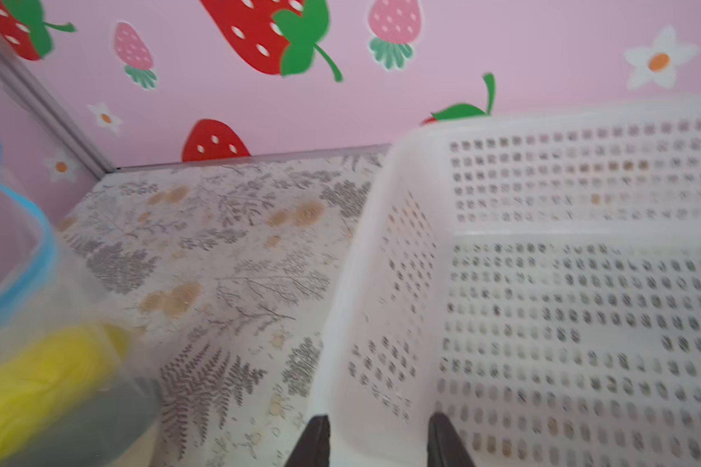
If the right half of the photo were blacked out, could you still see the part of the basket at pixel (632, 284)? Format: JSON
=> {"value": "no"}
From the middle of the image, which direction, right or left, should a sideways sweep go so that it reaches the border having never met the yellow toy fruit at pixel (62, 367)? Format: JSON
=> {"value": "right"}
